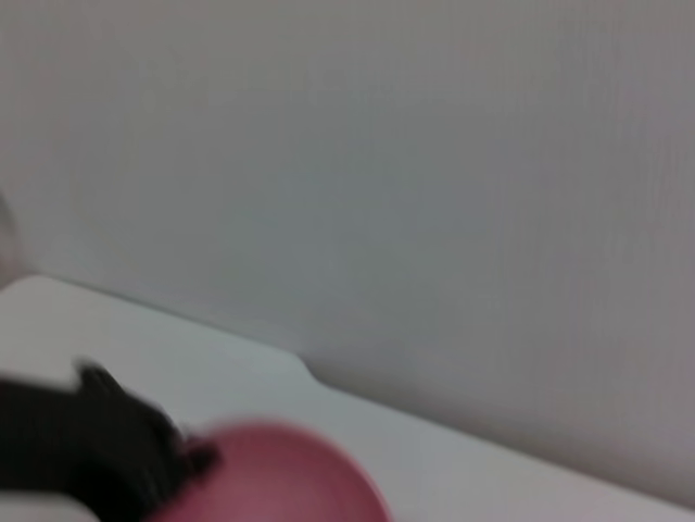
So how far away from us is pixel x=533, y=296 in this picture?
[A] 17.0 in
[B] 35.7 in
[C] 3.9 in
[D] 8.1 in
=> [A] 17.0 in
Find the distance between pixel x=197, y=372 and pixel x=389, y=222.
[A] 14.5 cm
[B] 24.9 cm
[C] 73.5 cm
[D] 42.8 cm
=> [B] 24.9 cm
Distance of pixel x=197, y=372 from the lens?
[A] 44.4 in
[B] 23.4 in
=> [B] 23.4 in
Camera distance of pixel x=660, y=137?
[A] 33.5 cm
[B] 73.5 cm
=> [A] 33.5 cm
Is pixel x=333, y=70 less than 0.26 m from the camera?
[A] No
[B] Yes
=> [A] No
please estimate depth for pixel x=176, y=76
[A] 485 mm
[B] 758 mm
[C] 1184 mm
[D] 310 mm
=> [A] 485 mm
